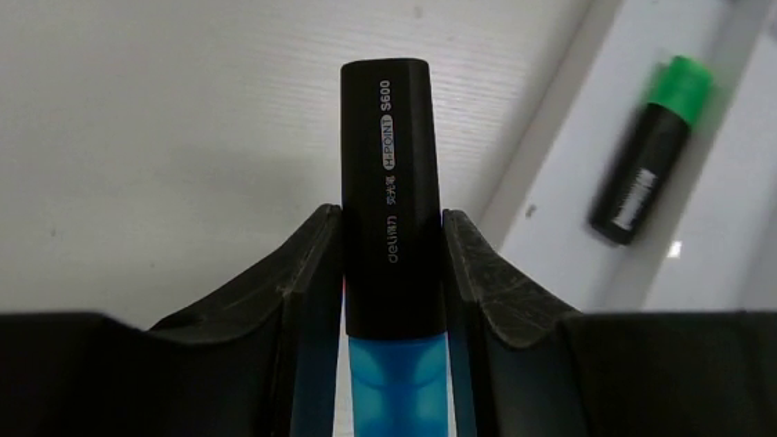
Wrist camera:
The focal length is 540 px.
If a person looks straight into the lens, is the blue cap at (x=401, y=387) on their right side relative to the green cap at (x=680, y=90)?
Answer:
yes
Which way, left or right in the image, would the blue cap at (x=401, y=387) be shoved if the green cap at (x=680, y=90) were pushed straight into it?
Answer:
left
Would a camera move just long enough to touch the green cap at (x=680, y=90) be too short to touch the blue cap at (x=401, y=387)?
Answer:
no
